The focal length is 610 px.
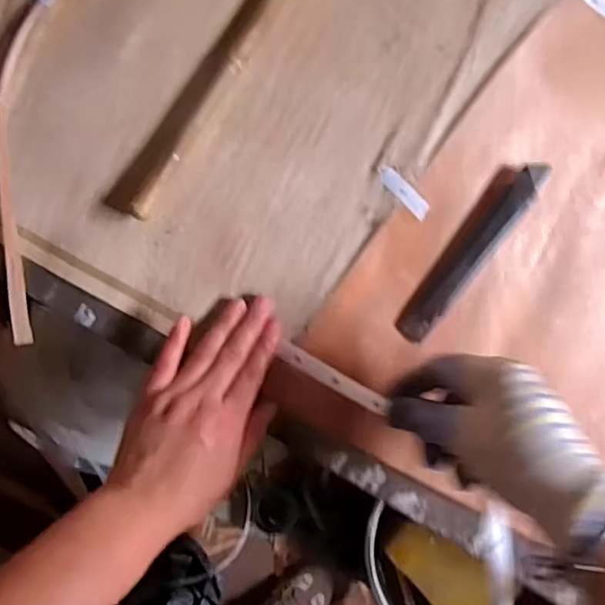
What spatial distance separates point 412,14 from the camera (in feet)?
1.552

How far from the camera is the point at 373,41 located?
47.0cm

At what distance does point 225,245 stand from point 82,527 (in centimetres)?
21.0

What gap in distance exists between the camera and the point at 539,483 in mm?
322

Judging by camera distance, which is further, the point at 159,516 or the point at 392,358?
the point at 392,358

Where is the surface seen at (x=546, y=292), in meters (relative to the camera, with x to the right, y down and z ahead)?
(0.176, -0.008, 0.457)

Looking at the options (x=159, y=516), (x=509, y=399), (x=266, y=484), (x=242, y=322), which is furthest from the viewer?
(x=266, y=484)

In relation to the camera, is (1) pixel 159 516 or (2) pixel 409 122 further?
(2) pixel 409 122

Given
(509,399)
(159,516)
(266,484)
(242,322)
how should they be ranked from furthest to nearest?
(266,484), (242,322), (159,516), (509,399)

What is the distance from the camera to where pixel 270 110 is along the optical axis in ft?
1.500

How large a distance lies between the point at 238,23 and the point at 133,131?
116 mm

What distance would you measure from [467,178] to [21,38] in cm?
35.9

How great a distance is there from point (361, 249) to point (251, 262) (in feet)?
0.269

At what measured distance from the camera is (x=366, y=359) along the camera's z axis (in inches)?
17.53

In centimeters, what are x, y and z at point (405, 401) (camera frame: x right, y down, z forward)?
(6.4, 6.1, 39.2)

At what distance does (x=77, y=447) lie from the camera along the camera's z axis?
579mm

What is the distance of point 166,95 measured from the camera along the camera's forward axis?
1.506 ft

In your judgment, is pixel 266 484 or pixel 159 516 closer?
pixel 159 516

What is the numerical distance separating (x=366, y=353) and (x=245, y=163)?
0.547 feet

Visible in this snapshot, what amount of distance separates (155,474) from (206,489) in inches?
1.37

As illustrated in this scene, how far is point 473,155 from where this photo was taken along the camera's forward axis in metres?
0.461

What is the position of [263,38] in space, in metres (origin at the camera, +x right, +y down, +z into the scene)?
(-0.030, -0.203, 0.457)

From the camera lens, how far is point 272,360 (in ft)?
1.442
